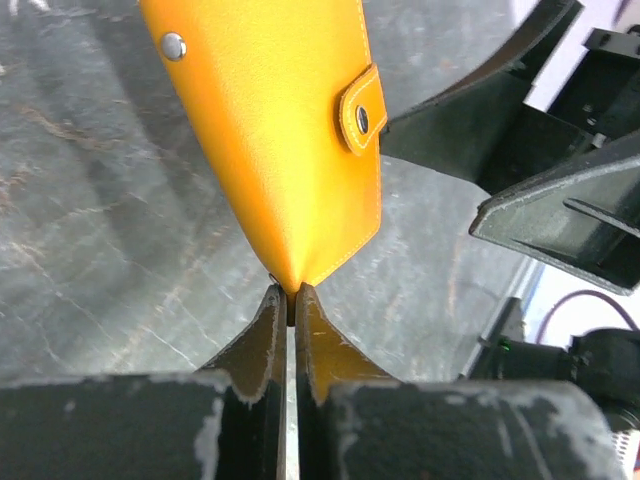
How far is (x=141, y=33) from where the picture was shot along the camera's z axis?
0.16 meters

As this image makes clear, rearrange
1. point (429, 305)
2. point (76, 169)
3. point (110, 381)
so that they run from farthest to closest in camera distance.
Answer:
point (429, 305), point (76, 169), point (110, 381)

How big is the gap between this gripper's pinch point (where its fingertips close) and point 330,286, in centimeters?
10.4

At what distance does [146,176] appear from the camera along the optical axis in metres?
0.16

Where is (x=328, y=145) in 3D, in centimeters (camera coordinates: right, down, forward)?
(0.3, -3.1, 14.0)

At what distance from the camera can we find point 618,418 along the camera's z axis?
376mm

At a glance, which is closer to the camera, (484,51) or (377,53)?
(377,53)

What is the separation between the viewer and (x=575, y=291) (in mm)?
699

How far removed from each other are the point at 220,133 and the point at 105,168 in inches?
2.31

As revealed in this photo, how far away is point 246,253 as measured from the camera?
7.89 inches

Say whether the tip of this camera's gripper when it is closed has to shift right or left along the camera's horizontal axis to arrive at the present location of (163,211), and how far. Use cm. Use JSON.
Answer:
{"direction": "left", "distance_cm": 5.2}

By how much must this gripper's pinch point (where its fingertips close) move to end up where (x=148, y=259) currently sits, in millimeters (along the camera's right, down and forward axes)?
(-56, -12, 12)

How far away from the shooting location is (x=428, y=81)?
357 mm

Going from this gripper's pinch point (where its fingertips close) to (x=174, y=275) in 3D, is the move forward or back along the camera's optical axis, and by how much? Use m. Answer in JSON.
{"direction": "forward", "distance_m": 0.021}

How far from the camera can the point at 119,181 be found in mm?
152

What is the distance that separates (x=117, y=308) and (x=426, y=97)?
11.57 inches

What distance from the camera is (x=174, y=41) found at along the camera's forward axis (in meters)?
0.10

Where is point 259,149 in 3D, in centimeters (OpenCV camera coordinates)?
(-1.7, -2.5, 12.0)

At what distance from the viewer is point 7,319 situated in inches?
4.90

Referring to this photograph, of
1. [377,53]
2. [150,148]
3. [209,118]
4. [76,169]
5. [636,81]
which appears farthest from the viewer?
[377,53]

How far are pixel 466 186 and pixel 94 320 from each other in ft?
1.19

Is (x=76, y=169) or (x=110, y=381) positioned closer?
(x=110, y=381)

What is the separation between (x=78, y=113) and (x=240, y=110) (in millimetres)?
66

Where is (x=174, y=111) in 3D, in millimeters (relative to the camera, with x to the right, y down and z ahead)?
(-58, -52, 170)

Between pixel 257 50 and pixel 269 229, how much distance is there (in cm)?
5.0

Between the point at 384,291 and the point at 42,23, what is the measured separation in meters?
0.24

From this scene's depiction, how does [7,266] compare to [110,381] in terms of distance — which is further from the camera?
[7,266]
